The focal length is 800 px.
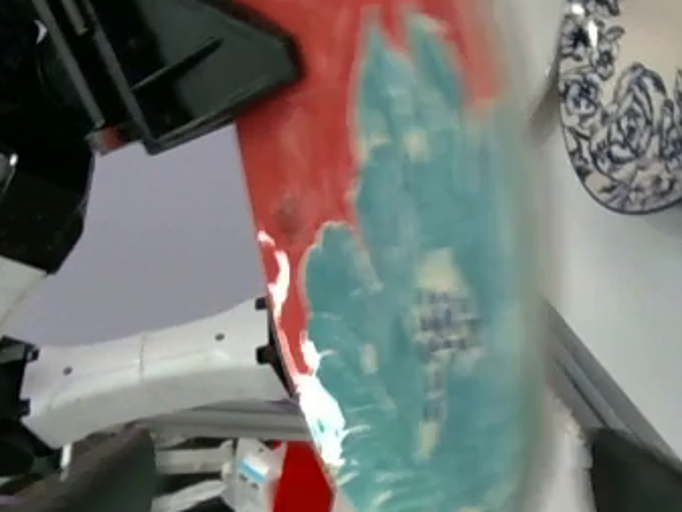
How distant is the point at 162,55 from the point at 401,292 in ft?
0.538

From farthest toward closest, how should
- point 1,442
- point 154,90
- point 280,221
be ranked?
point 1,442 > point 154,90 > point 280,221

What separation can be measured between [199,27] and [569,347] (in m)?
0.310

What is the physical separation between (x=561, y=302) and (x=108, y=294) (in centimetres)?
53.4

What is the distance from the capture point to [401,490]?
201mm

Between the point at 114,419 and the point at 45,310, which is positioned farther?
the point at 45,310

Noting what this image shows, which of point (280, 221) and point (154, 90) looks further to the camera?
point (154, 90)

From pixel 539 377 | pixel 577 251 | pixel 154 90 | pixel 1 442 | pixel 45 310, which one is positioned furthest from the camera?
pixel 45 310

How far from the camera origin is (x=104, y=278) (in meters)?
0.861

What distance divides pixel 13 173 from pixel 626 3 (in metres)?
0.356

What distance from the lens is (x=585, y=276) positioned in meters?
0.479

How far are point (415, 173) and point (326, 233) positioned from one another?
64 millimetres

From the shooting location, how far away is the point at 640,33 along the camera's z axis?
0.449 metres

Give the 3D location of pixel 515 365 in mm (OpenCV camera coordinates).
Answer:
(33, 21, 150)

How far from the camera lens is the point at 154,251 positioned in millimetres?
859

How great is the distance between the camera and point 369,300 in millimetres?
217

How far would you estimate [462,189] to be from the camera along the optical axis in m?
0.162

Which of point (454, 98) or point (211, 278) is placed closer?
point (454, 98)

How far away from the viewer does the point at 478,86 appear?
0.151m

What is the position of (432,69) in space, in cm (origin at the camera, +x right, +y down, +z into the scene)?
(1.9, -3.9, 17.0)

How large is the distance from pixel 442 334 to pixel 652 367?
26.5cm

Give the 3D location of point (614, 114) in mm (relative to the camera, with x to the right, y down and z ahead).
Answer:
(160, -83, 464)

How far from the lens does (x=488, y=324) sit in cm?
15.8
